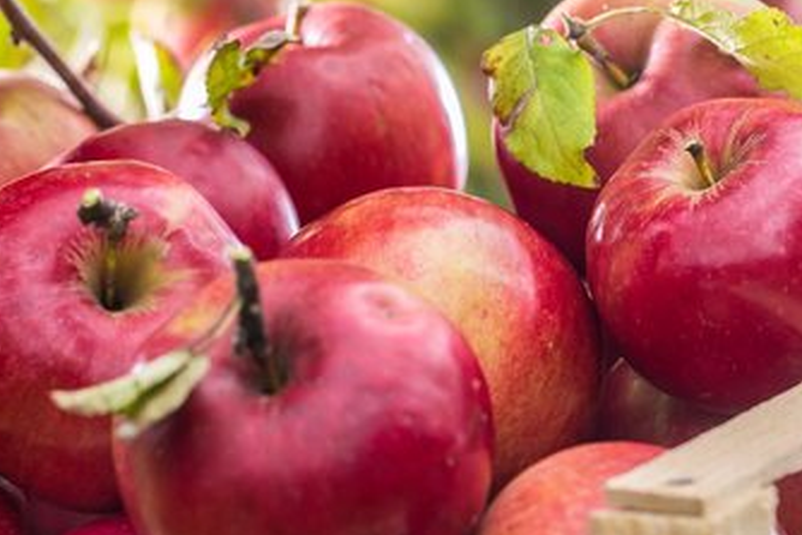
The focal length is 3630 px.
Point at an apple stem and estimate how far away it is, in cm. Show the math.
Pixel: (253, 322)
Opposite edges: (236, 248), (270, 392)
Span in the image = sqrt((270 - 236)^2 + (392 - 248)^2) = 148 px
Real span: about 3.0 cm
Depth = focal length * real span / span in the image = 3630 * 3.0 / 148 = 73.6 cm
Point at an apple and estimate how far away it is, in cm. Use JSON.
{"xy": [310, 447], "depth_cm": 74.5}
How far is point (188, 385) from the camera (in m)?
0.737
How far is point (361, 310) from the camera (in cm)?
76.1
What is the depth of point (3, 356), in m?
0.810
